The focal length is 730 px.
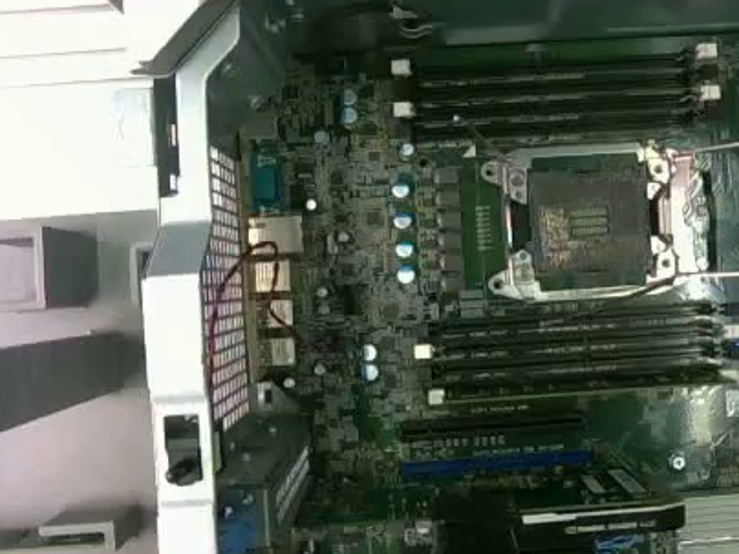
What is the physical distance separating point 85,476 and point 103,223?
0.127 meters

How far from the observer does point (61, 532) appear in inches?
14.03

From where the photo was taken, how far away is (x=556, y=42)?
0.351 meters

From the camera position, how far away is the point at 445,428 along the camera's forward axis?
0.352 m

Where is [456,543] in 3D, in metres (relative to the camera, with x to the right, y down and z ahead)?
(0.017, 0.050, 0.137)

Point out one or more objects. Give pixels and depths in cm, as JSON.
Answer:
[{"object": "socket", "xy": [582, 214], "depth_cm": 34.9}]

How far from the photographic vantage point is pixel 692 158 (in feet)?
1.131

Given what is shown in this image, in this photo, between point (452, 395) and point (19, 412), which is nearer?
point (19, 412)

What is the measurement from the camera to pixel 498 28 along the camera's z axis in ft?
1.111

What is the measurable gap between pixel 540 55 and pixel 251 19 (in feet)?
0.547

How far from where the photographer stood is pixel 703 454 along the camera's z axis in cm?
34.7

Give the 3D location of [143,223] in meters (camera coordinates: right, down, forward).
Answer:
(-0.114, -0.027, 0.378)

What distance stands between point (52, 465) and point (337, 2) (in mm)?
267

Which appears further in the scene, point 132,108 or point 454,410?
point 454,410

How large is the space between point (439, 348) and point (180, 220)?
16.3cm

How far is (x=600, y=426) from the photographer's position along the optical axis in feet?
1.151

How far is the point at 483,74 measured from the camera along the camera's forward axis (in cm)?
35.3

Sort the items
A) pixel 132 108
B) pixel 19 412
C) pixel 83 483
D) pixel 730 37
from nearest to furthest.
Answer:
pixel 132 108 < pixel 19 412 < pixel 730 37 < pixel 83 483
